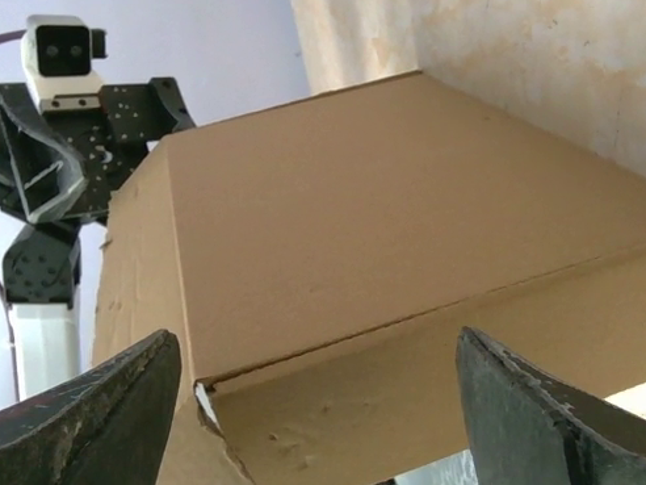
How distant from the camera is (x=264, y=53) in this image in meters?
0.805

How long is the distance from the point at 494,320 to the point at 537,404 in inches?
3.36

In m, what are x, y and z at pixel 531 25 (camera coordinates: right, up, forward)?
(0.097, 0.100, 0.263)

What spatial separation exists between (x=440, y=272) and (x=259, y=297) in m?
0.061

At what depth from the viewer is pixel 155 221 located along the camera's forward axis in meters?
0.273

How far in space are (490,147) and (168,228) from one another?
0.497ft

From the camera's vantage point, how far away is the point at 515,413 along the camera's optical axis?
0.336 ft

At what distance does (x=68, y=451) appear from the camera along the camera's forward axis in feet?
0.277

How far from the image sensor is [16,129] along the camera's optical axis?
0.399 m

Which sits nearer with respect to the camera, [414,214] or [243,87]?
[414,214]

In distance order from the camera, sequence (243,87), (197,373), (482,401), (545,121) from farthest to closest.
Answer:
(243,87)
(545,121)
(197,373)
(482,401)

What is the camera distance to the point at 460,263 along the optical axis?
189 mm

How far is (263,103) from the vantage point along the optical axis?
832 mm

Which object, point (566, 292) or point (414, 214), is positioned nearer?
point (566, 292)

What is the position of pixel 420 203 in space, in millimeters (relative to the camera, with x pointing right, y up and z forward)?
(39, 16, 229)

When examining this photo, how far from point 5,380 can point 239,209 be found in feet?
2.747

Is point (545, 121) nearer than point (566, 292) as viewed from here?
No

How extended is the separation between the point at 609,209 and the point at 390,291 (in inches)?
3.52

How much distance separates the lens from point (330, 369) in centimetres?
16.6

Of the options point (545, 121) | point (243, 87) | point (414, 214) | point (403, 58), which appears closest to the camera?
point (414, 214)

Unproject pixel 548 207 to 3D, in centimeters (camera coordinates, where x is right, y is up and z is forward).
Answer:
(8.4, 1.3, 21.1)

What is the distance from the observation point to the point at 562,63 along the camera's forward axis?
9.80 inches

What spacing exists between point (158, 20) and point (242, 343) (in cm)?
69.2
